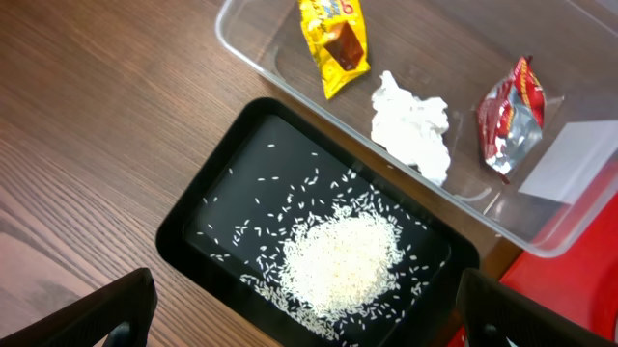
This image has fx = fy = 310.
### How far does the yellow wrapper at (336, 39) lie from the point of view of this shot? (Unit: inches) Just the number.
11.2

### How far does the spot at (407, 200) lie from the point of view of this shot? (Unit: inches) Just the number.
12.9

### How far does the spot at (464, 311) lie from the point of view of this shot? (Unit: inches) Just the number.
3.6

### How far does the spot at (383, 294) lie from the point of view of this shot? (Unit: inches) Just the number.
13.2

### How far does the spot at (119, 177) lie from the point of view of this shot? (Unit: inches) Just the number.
13.3

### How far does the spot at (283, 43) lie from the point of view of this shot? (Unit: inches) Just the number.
12.9

